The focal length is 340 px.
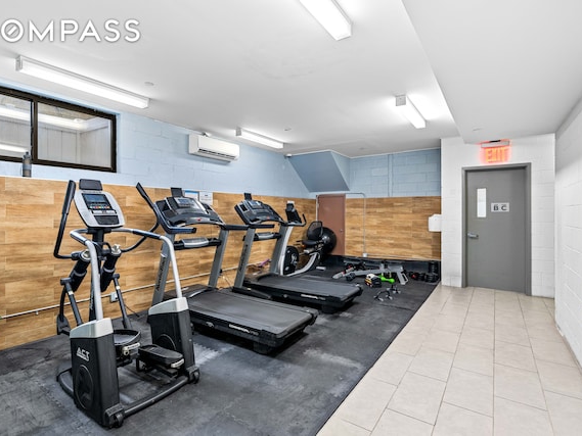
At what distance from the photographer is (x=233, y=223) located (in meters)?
6.32

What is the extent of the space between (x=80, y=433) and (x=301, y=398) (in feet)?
4.95

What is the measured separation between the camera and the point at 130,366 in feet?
10.0

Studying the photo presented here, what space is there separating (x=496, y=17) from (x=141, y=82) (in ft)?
10.9

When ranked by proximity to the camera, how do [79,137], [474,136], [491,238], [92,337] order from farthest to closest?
[491,238] → [474,136] → [79,137] → [92,337]

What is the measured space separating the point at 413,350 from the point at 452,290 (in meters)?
2.90

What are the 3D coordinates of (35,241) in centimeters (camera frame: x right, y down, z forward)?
(-281, 26, 362)

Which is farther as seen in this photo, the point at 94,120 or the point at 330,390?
the point at 94,120

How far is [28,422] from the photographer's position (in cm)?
225

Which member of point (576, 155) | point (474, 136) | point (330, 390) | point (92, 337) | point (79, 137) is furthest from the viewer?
point (474, 136)

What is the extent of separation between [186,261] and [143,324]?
132 centimetres

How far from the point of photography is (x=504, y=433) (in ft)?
7.18

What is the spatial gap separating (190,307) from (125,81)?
269cm

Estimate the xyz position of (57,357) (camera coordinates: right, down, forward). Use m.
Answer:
(-2.27, 1.36, 3.21)

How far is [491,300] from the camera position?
5230mm

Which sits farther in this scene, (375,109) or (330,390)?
(375,109)

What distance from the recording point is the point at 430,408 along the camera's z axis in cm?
244

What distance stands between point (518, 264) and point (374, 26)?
16.6 feet

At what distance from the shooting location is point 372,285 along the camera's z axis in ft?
20.3

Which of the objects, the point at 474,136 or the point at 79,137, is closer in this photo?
the point at 79,137

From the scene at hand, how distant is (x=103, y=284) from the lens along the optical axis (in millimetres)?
3199

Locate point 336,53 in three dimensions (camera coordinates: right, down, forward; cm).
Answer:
(41, -150, 307)

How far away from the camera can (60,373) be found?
9.08 feet
